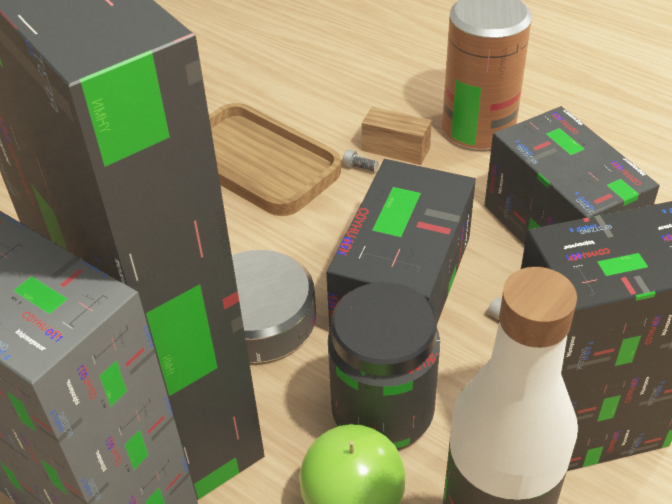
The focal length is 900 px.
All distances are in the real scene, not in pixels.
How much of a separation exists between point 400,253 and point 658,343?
190 mm

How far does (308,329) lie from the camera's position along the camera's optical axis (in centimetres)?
64.4

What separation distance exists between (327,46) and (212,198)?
53.3cm

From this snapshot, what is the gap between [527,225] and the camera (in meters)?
0.696

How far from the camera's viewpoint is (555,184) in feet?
2.121

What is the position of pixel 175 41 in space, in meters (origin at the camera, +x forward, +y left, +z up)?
(0.355, 0.063, 0.083)

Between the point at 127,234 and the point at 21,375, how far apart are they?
0.244 ft

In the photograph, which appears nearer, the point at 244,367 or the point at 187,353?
the point at 187,353

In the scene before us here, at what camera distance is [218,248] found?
44.1 cm

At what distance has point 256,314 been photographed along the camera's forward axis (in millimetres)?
625

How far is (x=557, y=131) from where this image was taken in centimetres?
68.8

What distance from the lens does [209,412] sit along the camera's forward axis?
0.518 meters

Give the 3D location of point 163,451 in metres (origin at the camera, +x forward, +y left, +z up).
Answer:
(0.491, 0.094, -0.109)

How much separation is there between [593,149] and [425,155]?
0.163 meters

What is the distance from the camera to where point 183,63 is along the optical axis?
1.192 feet

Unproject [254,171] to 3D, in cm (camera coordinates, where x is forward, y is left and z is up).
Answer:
(78.0, 7.1, 7.0)

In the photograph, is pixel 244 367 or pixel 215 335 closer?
pixel 215 335

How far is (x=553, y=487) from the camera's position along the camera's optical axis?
439 mm

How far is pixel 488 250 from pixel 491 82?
141mm

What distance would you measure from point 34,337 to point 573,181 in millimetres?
405
